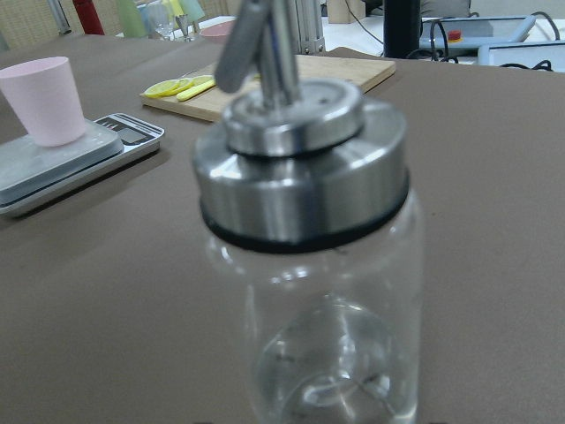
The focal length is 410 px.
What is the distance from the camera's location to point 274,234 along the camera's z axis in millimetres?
177

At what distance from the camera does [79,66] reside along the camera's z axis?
999mm

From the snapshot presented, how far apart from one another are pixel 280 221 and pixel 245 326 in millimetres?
74

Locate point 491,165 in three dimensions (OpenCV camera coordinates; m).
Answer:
(0.186, -0.040, 0.366)

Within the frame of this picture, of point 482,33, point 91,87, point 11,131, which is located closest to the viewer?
point 11,131

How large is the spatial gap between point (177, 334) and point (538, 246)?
248mm

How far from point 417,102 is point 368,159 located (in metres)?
0.356

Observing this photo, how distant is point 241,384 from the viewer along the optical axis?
8.93 inches

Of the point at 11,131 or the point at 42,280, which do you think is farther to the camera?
the point at 11,131

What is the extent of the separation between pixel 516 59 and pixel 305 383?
80.9 centimetres

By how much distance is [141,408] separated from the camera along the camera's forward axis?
0.224m

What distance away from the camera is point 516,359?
0.214m

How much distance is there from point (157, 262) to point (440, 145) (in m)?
0.292

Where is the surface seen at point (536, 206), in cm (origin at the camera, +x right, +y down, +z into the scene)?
(19.3, -0.3, 31.2)

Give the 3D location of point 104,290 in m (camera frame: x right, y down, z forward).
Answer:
(-0.136, 0.060, 0.309)

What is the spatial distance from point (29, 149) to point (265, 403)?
41.7 centimetres

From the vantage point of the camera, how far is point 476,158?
38.0cm

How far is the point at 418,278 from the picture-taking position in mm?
262

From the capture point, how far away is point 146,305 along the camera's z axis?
11.38 inches

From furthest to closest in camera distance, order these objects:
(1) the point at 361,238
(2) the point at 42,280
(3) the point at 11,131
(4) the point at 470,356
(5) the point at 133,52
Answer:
1. (5) the point at 133,52
2. (3) the point at 11,131
3. (2) the point at 42,280
4. (4) the point at 470,356
5. (1) the point at 361,238

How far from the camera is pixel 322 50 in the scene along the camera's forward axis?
737 mm

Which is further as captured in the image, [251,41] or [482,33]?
[482,33]
